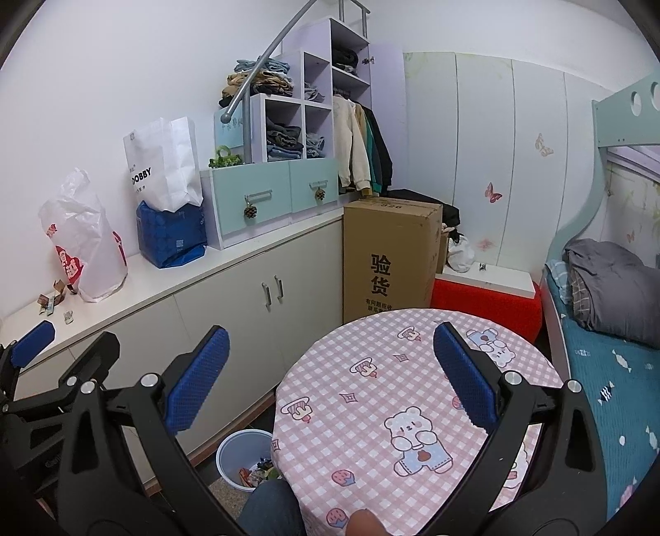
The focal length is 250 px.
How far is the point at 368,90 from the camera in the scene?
1522 millimetres

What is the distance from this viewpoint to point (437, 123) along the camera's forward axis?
1.449m

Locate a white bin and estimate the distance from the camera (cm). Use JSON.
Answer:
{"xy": [243, 458], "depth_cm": 69.4}

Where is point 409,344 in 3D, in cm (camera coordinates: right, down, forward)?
(16.7, 19.4, 50.8)

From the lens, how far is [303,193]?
1164mm

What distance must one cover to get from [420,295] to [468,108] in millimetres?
1247

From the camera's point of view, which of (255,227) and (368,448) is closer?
(368,448)

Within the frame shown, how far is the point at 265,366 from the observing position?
102.1cm

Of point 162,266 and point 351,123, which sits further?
point 351,123

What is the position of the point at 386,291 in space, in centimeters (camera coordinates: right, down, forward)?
(27.7, 18.9, 127.3)

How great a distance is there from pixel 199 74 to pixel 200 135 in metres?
0.330

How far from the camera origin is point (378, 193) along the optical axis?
1512 mm

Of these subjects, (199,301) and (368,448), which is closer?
(368,448)

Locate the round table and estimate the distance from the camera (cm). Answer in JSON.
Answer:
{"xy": [392, 404], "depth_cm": 36.6}

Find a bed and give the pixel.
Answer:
(611, 330)

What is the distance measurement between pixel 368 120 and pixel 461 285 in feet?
3.786

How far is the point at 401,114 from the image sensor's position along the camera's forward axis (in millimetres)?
1496

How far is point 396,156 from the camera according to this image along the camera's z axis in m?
1.632

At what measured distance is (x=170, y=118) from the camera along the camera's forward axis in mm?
846

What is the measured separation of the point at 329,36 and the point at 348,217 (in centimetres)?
107.2
